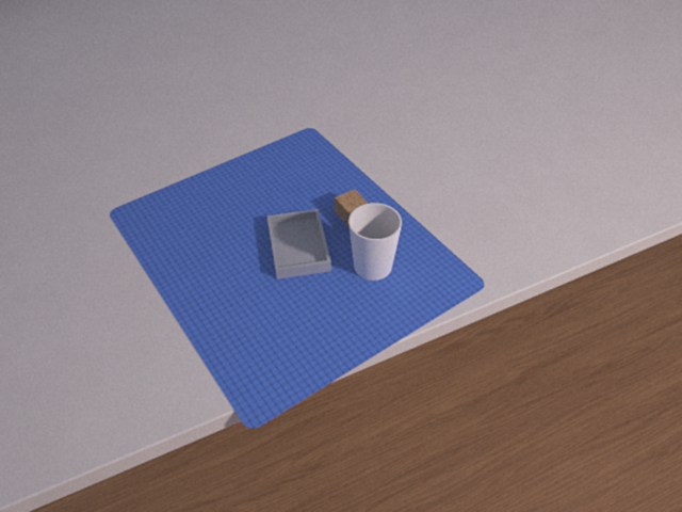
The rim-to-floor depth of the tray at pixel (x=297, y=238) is 1.3 cm.
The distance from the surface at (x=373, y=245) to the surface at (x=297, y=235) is 14.7 cm.
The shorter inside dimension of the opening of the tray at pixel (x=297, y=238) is 6.4 cm.
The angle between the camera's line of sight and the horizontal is 48 degrees.
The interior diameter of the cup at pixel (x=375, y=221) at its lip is 6.1 cm.
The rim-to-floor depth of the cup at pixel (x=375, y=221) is 7.9 cm.
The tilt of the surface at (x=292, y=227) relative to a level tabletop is 1 degree.
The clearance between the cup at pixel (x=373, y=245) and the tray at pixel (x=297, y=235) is 2.9 cm.
